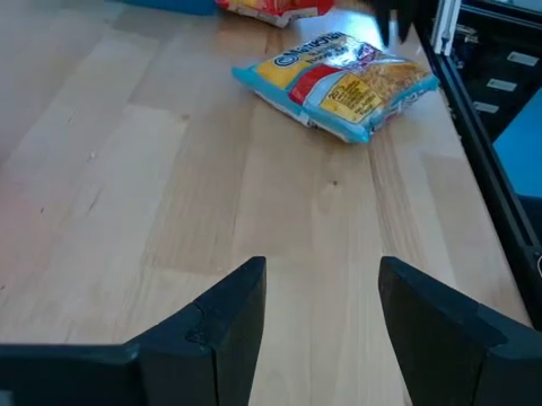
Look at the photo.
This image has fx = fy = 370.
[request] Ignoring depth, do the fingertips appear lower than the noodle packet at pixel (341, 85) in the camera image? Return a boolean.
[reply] true
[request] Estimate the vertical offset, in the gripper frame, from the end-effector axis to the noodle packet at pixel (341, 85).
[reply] 4.8 centimetres up
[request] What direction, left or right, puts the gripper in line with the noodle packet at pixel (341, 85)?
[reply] right
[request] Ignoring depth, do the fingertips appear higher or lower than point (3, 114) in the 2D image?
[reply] lower
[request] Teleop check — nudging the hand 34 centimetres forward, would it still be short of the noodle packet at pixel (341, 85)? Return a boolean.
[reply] false
